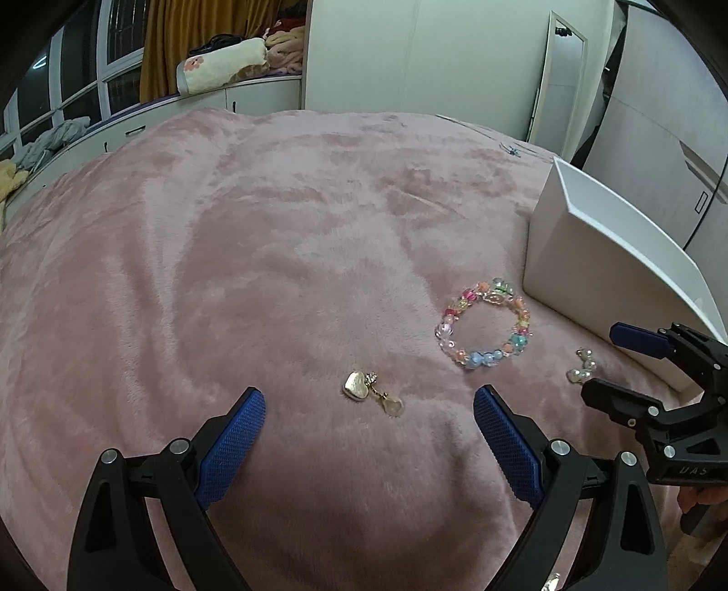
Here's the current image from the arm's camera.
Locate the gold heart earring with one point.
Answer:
(371, 389)
